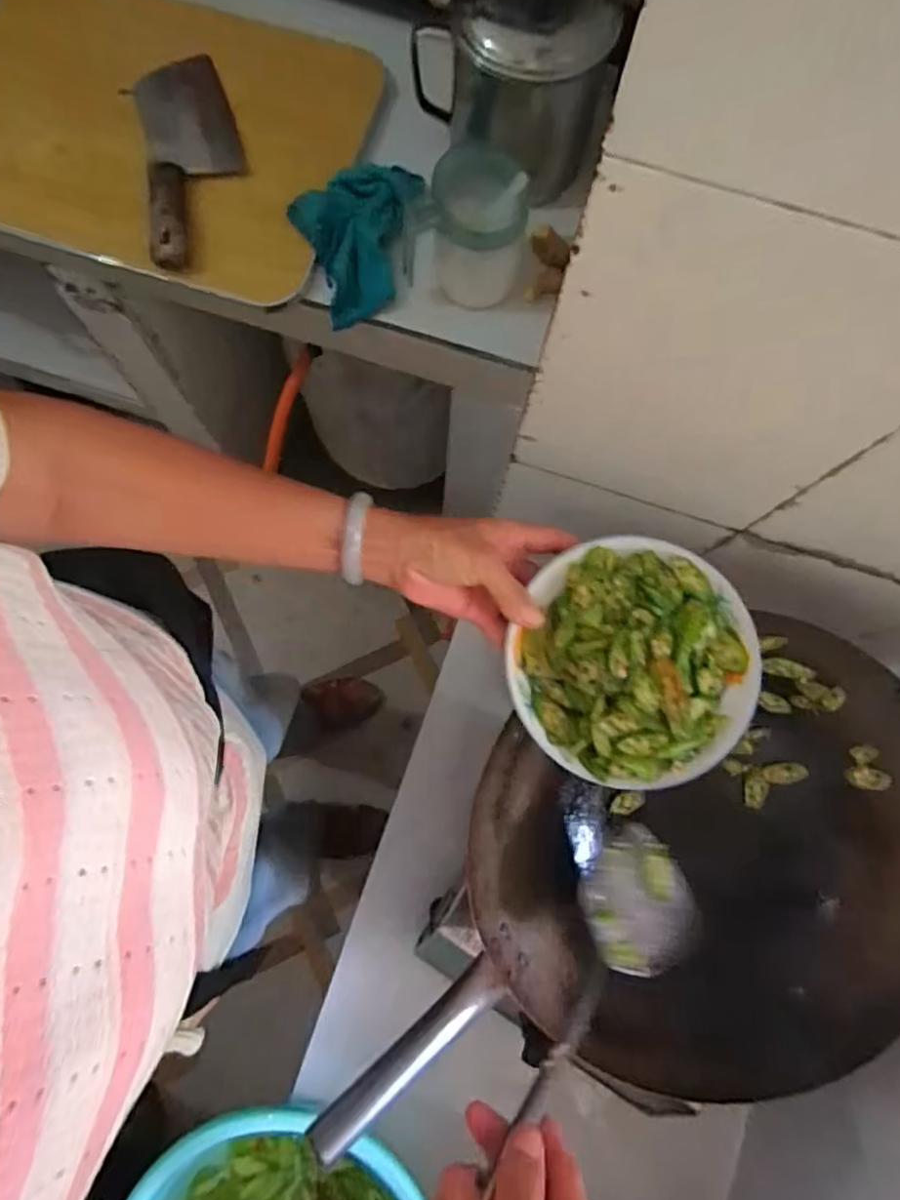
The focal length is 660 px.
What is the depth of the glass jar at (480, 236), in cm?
56.4
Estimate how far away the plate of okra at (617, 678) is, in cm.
45.1
